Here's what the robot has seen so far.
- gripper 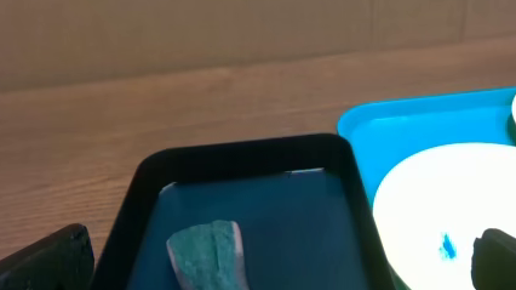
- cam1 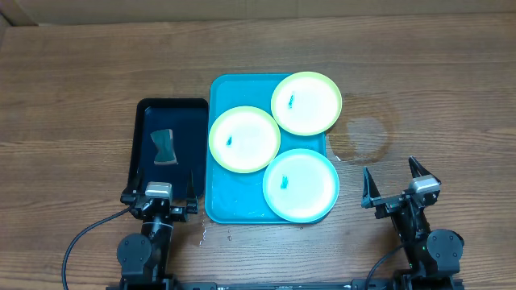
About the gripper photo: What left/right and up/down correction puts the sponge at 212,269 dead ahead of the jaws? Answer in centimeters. 4.7 centimetres left, 13.9 centimetres down
